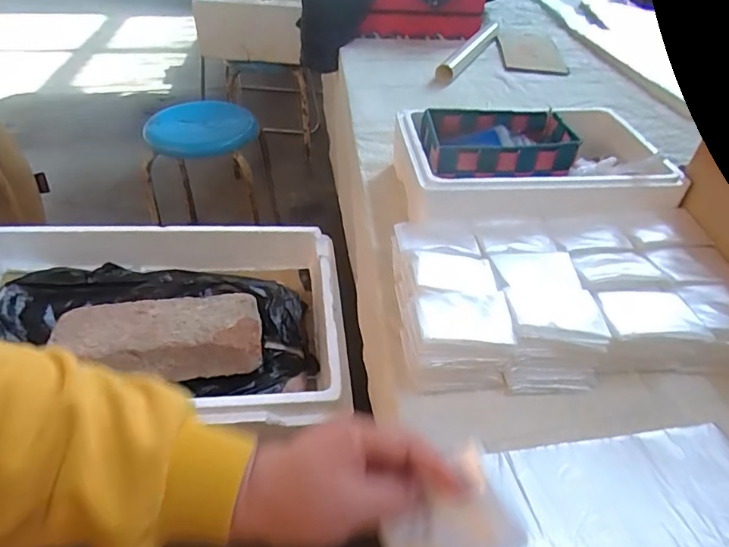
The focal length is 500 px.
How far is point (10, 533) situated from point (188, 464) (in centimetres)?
10.2

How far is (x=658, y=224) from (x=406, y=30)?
2.578 ft

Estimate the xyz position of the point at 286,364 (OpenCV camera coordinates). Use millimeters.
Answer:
(-97, 112, 621)

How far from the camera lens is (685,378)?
0.47 metres

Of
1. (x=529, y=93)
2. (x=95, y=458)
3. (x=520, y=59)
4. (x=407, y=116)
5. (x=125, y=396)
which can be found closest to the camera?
(x=95, y=458)

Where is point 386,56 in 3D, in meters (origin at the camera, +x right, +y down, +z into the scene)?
(0.045, -0.453, 1.052)

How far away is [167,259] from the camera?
29.25 inches

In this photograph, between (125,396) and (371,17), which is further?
(371,17)

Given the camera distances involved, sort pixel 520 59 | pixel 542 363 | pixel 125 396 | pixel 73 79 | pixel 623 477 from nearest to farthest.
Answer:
pixel 125 396, pixel 623 477, pixel 542 363, pixel 520 59, pixel 73 79

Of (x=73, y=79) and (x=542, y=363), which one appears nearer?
(x=542, y=363)

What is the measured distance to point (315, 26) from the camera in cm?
112.2

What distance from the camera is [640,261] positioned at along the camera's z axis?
0.53 m

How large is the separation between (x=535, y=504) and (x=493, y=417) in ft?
0.25

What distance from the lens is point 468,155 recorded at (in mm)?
620

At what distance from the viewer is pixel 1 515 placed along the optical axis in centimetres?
27.6

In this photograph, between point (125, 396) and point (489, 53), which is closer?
point (125, 396)

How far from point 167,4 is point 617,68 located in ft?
7.39

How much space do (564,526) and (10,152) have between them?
880 mm

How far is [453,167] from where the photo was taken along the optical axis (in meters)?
0.63

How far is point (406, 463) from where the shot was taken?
316 mm

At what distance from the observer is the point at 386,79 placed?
973 mm

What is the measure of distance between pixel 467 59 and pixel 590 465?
867 mm

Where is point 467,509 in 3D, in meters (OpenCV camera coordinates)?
(0.063, 0.144, 0.308)
